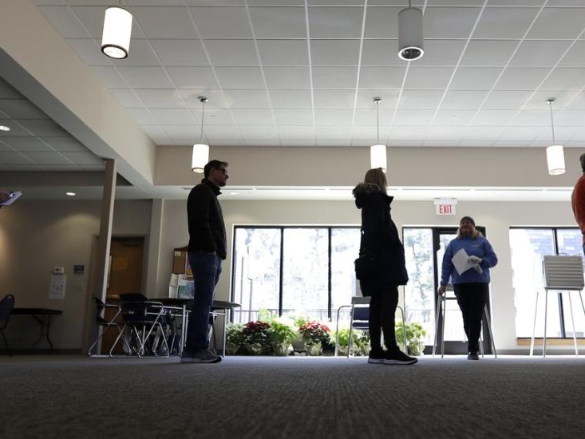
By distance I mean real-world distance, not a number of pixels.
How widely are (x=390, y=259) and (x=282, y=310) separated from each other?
19.2 feet

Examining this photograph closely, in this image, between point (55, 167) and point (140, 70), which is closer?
point (140, 70)

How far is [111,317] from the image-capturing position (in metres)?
9.11

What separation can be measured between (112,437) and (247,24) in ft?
15.4

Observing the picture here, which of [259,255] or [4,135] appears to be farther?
[259,255]

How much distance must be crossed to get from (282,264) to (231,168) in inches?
69.1

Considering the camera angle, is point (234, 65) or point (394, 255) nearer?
point (394, 255)

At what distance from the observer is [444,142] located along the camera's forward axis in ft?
26.1

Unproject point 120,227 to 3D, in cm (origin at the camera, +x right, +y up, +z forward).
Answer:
(-256, -10, 924)

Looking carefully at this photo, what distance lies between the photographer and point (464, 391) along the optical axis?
152 centimetres

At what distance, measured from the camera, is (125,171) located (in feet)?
25.3

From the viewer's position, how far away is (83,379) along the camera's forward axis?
2.22 m

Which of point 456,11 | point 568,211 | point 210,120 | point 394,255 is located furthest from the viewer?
point 568,211

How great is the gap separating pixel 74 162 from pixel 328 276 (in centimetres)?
386

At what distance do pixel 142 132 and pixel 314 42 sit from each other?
3.39 meters

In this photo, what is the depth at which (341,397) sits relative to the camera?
141cm

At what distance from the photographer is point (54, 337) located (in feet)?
30.3

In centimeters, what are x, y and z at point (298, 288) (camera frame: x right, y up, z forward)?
(11, -105, 899)

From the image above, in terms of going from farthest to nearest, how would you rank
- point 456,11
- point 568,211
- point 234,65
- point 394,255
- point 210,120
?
point 568,211 → point 210,120 → point 234,65 → point 456,11 → point 394,255

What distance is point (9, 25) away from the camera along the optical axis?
466 centimetres

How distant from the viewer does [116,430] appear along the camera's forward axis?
3.06 feet

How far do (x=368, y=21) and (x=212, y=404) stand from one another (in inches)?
169

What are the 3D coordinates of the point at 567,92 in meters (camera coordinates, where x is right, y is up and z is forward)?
(3.09, 1.43, 6.19)
